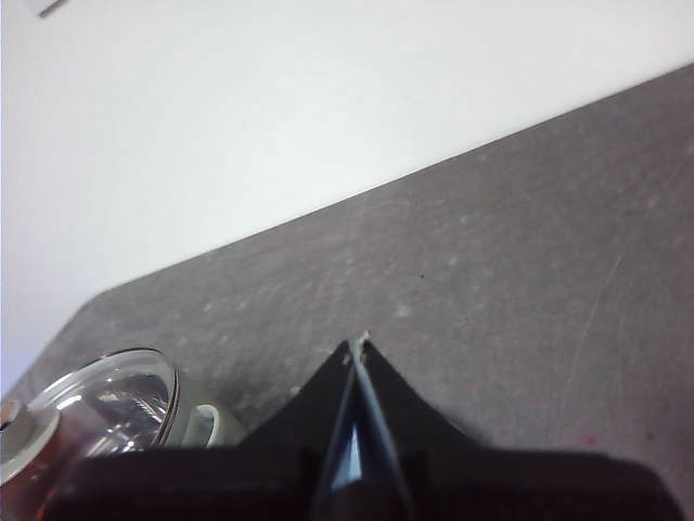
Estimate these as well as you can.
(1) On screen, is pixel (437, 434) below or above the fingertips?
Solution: In the camera image, pixel (437, 434) is below the fingertips.
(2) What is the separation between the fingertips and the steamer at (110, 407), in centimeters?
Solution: It's 42.0 centimeters.
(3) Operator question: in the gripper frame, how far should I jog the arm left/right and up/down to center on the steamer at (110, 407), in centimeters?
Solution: Shift 23.1 centimeters left and 22.7 centimeters down.
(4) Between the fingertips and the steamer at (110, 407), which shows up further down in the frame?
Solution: In the frame, the steamer at (110, 407) appears further down.
